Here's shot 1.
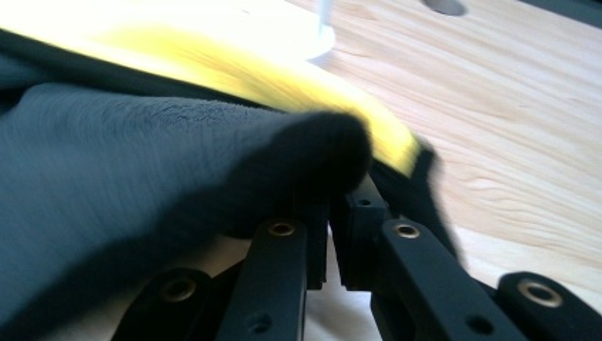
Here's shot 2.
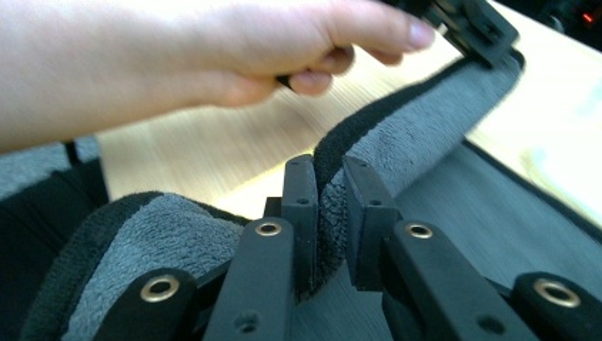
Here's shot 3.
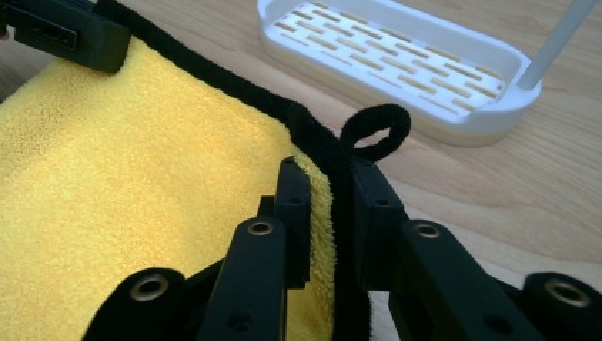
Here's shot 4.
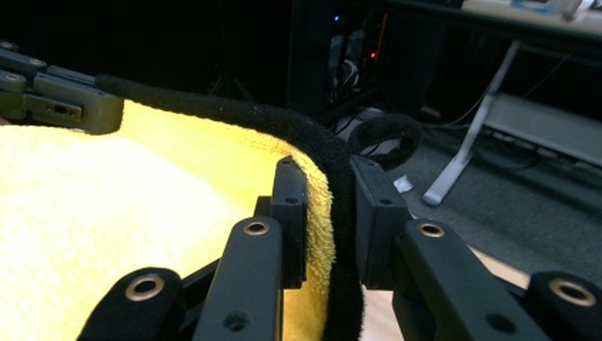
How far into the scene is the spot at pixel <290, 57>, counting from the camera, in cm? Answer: Depth: 140.8cm.
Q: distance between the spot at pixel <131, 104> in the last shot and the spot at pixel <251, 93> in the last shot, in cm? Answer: It's about 145.2cm.
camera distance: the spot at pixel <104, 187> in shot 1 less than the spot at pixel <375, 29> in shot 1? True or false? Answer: true
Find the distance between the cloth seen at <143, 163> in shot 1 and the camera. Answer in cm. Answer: Roughly 10.8cm.
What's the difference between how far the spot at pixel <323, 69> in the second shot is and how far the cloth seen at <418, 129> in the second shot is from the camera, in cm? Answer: My estimate is 2.7cm.
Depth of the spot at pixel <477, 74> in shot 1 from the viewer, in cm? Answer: The depth is 25.0cm.
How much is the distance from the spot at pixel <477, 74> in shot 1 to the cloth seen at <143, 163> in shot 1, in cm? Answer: roughly 25.5cm
